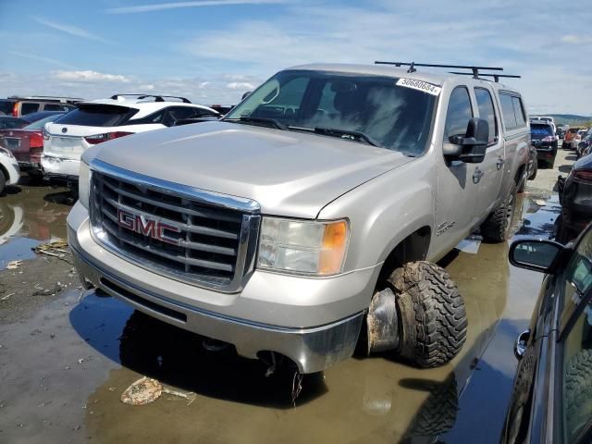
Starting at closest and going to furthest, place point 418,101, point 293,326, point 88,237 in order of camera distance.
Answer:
point 293,326, point 88,237, point 418,101

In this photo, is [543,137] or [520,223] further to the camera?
[543,137]

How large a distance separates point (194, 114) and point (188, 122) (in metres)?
4.24

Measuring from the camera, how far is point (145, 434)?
263 centimetres

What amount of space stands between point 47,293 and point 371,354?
114 inches

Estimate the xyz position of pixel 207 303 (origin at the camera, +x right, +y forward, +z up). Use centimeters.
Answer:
(-45, 250, -42)

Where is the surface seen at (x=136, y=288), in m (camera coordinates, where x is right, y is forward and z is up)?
(-0.89, 2.75, -0.37)

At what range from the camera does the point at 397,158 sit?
3.28m

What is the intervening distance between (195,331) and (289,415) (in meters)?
0.79

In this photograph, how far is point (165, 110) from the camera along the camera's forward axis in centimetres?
841

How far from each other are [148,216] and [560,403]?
2142mm

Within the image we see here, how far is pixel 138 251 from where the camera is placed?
9.45 ft

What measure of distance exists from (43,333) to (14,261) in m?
1.97

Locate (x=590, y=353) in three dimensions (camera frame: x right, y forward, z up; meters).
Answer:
(0.86, 1.43, -0.38)

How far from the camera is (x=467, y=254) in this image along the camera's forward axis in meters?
6.34

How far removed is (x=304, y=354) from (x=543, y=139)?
17510mm

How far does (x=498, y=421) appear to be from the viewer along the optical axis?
9.68ft

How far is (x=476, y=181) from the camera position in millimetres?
4449

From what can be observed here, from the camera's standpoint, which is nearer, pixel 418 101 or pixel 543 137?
pixel 418 101

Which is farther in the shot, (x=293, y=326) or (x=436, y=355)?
(x=436, y=355)

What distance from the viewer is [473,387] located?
3.31 metres

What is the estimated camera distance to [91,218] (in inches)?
125

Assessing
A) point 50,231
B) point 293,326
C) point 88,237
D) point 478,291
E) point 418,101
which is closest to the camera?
point 293,326
